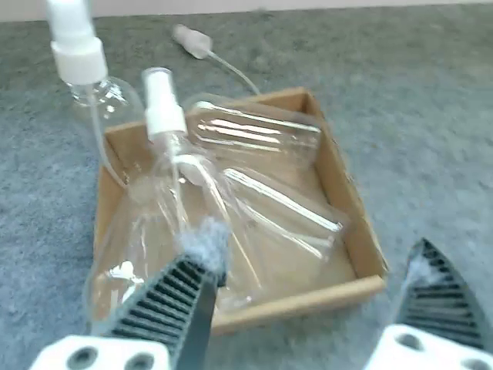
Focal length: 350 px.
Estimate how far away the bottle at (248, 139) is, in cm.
25.8
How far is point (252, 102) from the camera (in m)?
0.252
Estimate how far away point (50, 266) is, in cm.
24.2
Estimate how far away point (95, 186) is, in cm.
27.4
